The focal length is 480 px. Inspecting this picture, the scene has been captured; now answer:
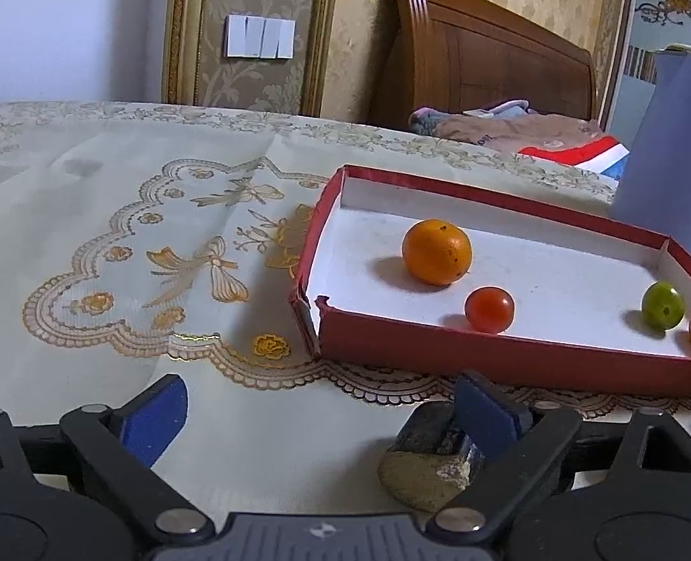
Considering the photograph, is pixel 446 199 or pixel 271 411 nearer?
pixel 271 411

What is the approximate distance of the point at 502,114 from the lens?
1479 mm

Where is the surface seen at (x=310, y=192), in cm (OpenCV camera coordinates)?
(-2.9, -7.3, 39.3)

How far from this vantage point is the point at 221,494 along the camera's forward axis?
0.15m

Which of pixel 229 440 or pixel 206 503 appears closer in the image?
pixel 206 503

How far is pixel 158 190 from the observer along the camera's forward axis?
0.36m

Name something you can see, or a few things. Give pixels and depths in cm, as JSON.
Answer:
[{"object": "wooden headboard", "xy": [479, 53], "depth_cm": 139.5}, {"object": "blue jug", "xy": [686, 149], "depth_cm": 40.1}, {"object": "green fruit", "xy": [662, 306], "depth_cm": 27.9}, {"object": "cherry tomato", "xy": [489, 309], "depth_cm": 24.7}, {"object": "cream embroidered cloth", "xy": [72, 251], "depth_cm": 26.1}, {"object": "red tray", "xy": [530, 362], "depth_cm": 21.2}]

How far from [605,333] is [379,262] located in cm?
15.8

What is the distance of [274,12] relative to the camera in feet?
2.94

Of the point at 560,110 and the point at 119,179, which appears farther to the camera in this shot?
the point at 560,110

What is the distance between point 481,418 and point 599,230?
1.086 feet

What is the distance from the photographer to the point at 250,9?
33.61 inches

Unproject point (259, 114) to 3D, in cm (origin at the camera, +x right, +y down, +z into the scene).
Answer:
(-11.7, -22.8, 62.2)

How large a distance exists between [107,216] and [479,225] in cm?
28.7

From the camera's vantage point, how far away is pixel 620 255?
1.250ft

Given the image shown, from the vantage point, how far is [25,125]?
1.552 feet

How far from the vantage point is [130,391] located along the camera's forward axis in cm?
18.0

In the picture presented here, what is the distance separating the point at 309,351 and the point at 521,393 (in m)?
0.11
